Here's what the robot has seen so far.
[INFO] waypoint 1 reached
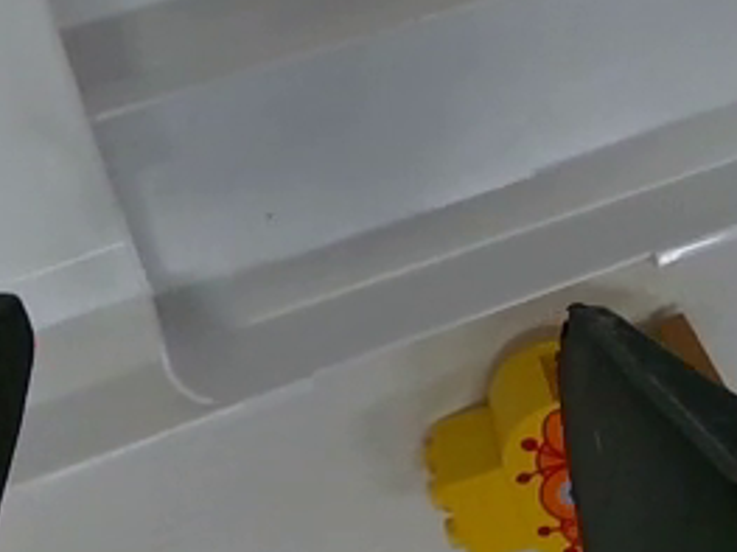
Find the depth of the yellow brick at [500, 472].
12.6 inches.

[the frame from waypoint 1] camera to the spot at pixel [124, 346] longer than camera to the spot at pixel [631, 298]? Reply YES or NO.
NO.

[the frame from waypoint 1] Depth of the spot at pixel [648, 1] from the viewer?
12.3 inches.

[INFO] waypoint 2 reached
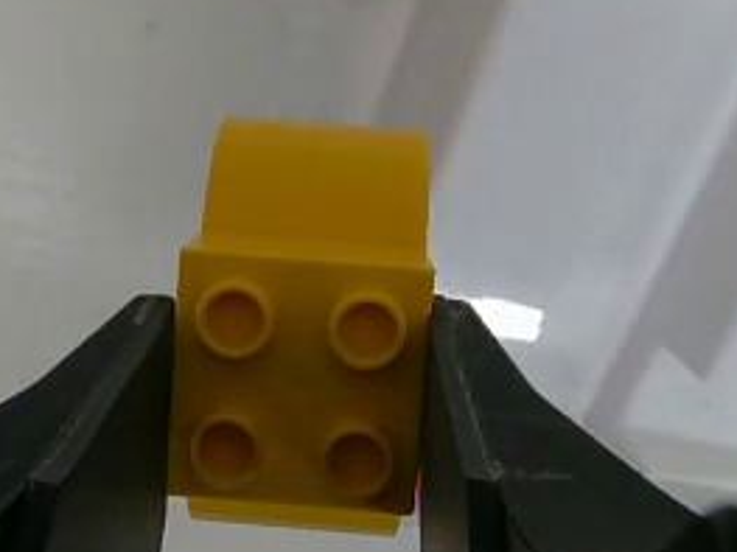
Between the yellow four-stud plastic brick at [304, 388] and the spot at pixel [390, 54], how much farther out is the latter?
5.3 inches.

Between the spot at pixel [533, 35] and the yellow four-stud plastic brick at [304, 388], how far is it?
6.6 inches.

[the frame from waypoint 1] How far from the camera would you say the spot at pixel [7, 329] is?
5.5 inches.

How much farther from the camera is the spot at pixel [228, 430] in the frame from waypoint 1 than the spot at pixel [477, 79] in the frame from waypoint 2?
1.8 inches.

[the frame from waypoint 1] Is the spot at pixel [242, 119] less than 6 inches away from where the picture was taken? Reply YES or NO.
NO.

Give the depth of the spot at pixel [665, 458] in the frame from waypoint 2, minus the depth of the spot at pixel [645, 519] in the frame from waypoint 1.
10.2 inches.

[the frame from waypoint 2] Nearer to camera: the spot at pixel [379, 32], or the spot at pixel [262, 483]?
The spot at pixel [262, 483].

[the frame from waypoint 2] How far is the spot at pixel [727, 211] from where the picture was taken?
12.2 inches.

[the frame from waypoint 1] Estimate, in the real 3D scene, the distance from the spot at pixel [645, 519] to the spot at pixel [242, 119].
8.0 inches.

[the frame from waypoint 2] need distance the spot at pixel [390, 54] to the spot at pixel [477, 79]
1.0 inches.

